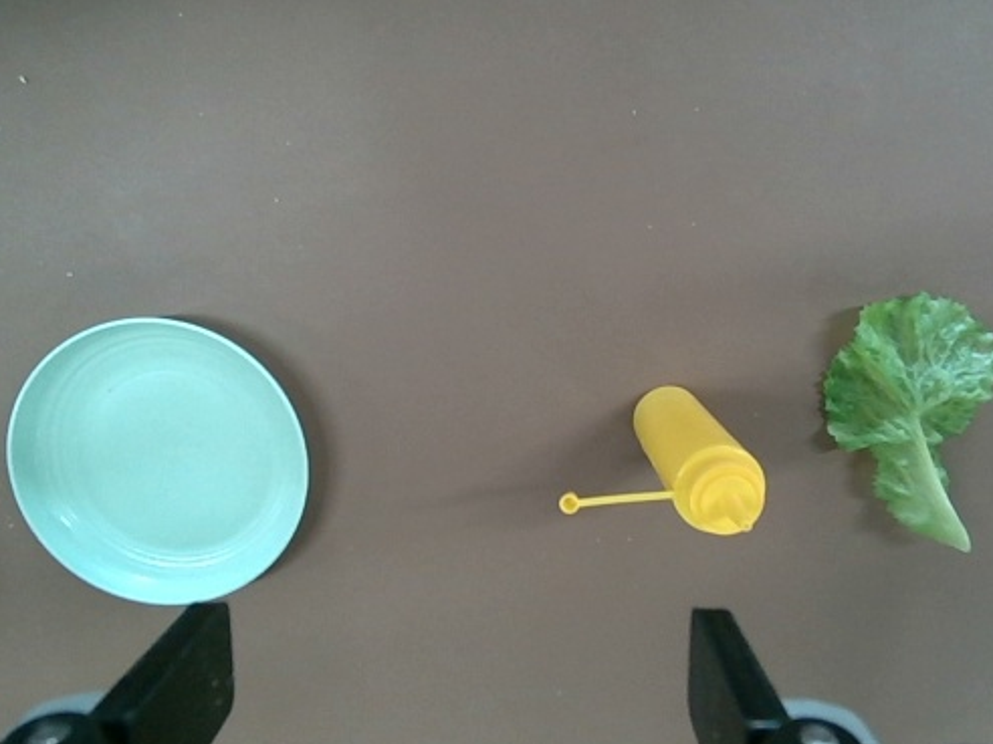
jaw tip to the lettuce leaf distance	437 mm.
the yellow squeeze bottle separation from fingertips	250 mm.
lateral gap from the gripper to the mint-green plate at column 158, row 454	233 mm left.
the mint-green plate forward distance from tips along the gripper's pointing direction	367 mm.
